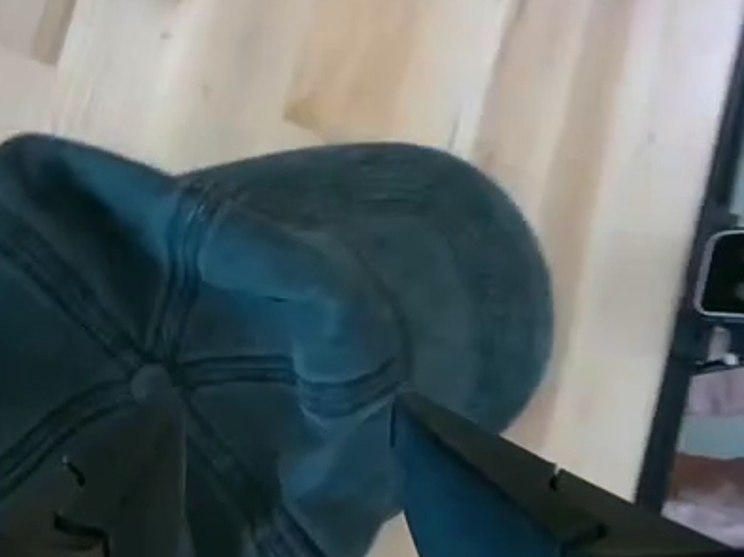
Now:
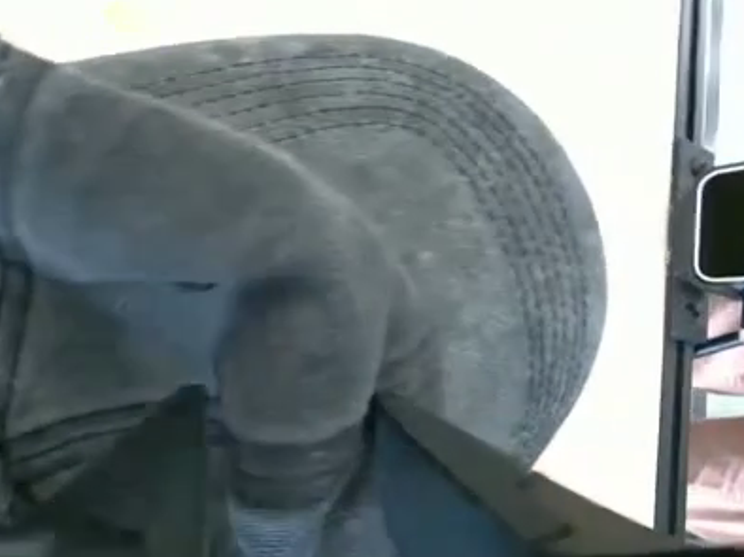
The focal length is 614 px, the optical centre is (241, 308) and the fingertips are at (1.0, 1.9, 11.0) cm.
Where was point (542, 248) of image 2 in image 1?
[501, 294]
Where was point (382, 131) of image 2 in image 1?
[398, 215]
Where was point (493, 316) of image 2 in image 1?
[456, 333]
